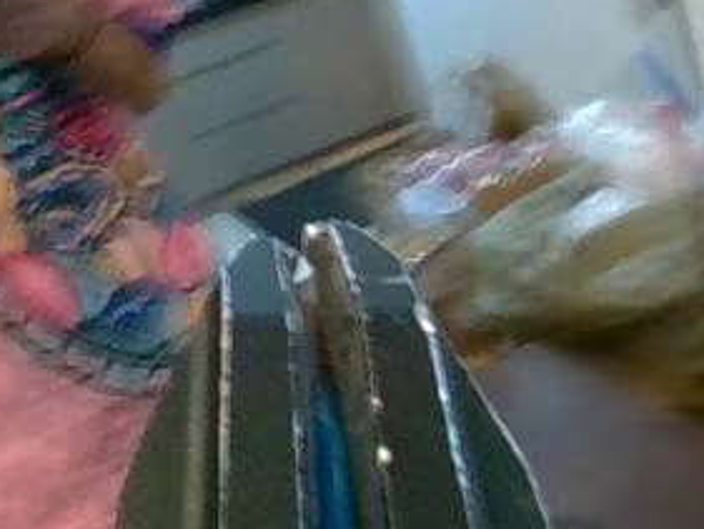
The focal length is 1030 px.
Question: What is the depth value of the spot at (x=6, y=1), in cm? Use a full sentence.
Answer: The spot at (x=6, y=1) is at a depth of 67.0 cm.

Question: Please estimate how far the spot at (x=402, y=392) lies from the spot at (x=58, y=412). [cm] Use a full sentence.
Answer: distance from the spot at (x=402, y=392) to the spot at (x=58, y=412) is roughly 72.5 cm

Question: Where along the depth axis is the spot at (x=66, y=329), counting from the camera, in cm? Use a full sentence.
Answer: Measured from the camera, the spot at (x=66, y=329) is 75.5 cm away.

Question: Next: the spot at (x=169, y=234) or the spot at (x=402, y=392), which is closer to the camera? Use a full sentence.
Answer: Of the spot at (x=169, y=234) and the spot at (x=402, y=392), the one in front from the camera's view is the spot at (x=402, y=392).

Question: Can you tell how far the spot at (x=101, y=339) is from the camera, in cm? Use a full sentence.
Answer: The camera sees the spot at (x=101, y=339) at a depth of 76.3 cm.

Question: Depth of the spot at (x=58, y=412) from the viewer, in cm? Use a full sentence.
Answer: The distance between the lens and the spot at (x=58, y=412) is 76.6 cm.

